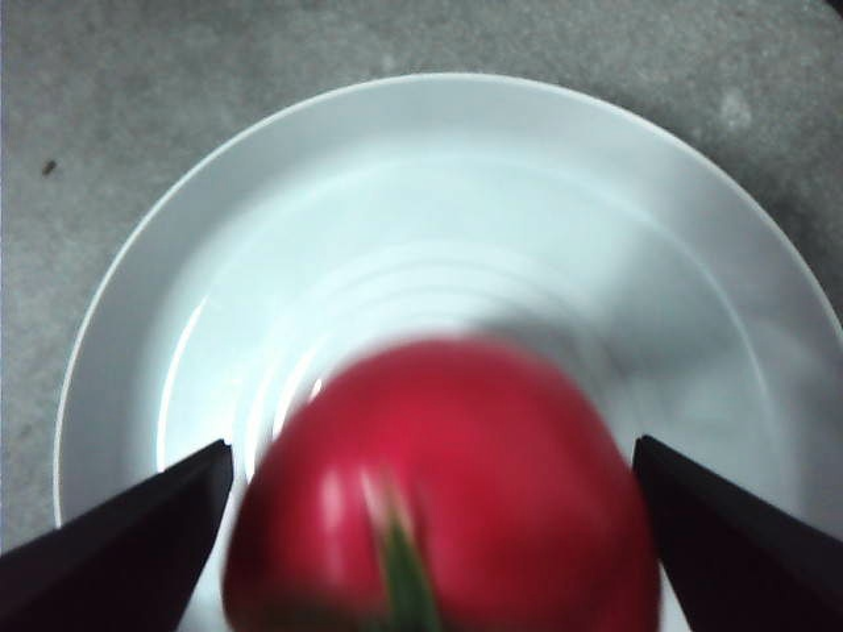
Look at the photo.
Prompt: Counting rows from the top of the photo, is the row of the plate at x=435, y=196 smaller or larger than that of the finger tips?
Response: smaller

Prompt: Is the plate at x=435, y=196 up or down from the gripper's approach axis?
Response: up

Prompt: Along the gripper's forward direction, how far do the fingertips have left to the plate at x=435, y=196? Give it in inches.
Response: ~1.9 inches

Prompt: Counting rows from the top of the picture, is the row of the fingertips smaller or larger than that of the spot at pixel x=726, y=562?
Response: smaller

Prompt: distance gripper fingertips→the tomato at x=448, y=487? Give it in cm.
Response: ~3.9 centimetres

